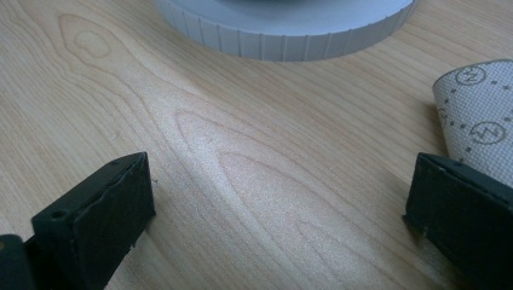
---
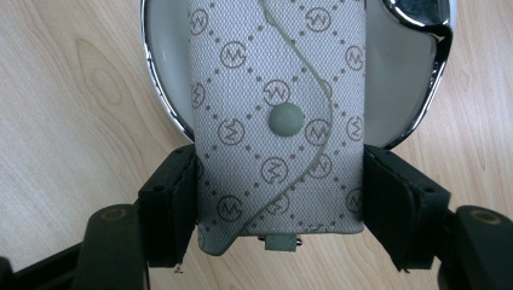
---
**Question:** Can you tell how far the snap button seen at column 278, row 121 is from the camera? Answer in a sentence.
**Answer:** The estimated depth of the snap button seen at column 278, row 121 from the camera is 79 millimetres.

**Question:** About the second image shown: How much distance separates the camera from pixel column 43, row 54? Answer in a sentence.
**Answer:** The distance between the lens and pixel column 43, row 54 is 160 millimetres.

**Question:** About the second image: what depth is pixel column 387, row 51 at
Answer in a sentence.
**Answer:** The distance between the camera and pixel column 387, row 51 comes out to 126 millimetres.

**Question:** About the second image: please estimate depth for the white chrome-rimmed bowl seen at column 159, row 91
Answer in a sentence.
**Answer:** The camera is separated from the white chrome-rimmed bowl seen at column 159, row 91 by 118 millimetres.

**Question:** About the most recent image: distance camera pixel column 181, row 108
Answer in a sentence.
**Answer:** From the look of it, pixel column 181, row 108 is 121 millimetres from the camera.

